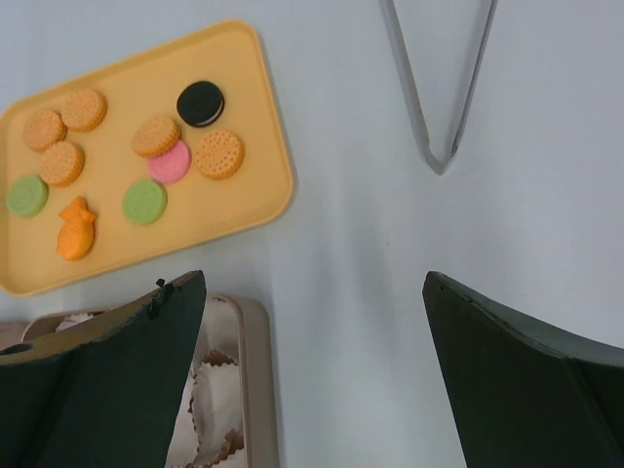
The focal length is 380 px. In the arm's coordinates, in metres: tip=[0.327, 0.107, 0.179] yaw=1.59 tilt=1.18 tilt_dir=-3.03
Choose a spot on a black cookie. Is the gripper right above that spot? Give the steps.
Black cookie: pixel (200, 101)
Spot straight below the gripper: (361, 312)
Error right in the image ≈ -0.142 m
Error up in the image ≈ 0.199 m
Image right, in the arm's axes = (cos(yaw), sin(yaw)) = (cos(1.59), sin(1.59)) = (-0.019, 1.000)
Image up, in the arm's axes = (-sin(yaw), cos(yaw)) = (-1.000, -0.019)
Move = error right × image right + error up × image up = -0.142 × (-0.019, 1.000) + 0.199 × (-1.000, -0.019) = (-0.196, -0.146) m
Goal = tip + move = (0.327, 0.107) + (-0.196, -0.146) = (0.131, -0.039) m
Distance to move = √((-0.196)² + (-0.146)²) = 0.244 m
Lined up (within 0.02 m)? 0.244 ≥ 0.02, so no
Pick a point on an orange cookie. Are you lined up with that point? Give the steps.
Orange cookie: pixel (219, 150)
Spot straight below the gripper: (361, 312)
Error right in the image ≈ -0.119 m
Error up in the image ≈ 0.145 m
Image right, in the arm's axes = (cos(yaw), sin(yaw)) = (cos(1.59), sin(1.59)) = (-0.019, 1.000)
Image up, in the arm's axes = (-sin(yaw), cos(yaw)) = (-1.000, -0.019)
Move = error right × image right + error up × image up = -0.119 × (-0.019, 1.000) + 0.145 × (-1.000, -0.019) = (-0.143, -0.122) m
Goal = tip + move = (0.327, 0.107) + (-0.143, -0.122) = (0.184, -0.015) m
Distance to move = √((-0.143)² + (-0.122)²) = 0.188 m
Lined up (within 0.02 m)? 0.188 ≥ 0.02, so no
